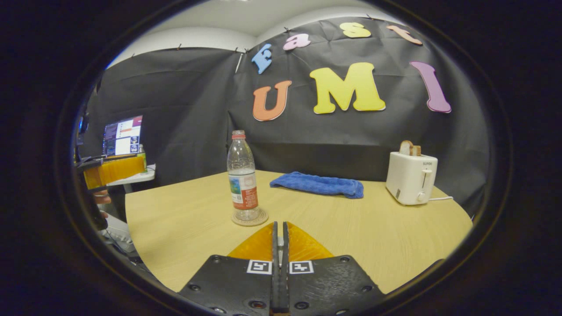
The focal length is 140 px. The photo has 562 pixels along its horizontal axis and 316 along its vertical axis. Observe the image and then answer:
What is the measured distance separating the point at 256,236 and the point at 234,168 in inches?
7.34

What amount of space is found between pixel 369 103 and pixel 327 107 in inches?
8.30

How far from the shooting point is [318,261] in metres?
0.066

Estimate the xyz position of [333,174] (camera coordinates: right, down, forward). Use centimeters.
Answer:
(23.7, 6.7, 62.3)

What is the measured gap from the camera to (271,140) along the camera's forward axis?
82.2 cm

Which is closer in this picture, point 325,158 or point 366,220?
point 366,220

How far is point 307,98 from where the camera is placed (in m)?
0.672

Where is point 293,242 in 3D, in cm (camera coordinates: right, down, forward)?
(0.9, 7.7, 10.0)

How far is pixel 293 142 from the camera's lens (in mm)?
731

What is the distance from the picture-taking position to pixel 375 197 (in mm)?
373

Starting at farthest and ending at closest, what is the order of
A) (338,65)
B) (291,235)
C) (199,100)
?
(199,100)
(338,65)
(291,235)

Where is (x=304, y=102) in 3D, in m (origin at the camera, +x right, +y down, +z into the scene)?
(0.119, -0.364, 0.684)

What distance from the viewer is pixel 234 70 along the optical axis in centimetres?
105.4

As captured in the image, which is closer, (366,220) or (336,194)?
(366,220)

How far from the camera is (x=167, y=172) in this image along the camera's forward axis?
91.4 cm

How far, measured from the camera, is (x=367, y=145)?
0.506 meters

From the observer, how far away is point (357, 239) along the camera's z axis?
0.194 m

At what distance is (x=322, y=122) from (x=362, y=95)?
0.251m

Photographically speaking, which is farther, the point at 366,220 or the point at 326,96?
the point at 326,96

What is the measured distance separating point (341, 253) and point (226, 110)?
49.68 inches

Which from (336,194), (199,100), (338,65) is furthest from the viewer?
(199,100)

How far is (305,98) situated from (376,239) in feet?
2.449

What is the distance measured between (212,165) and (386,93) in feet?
4.048
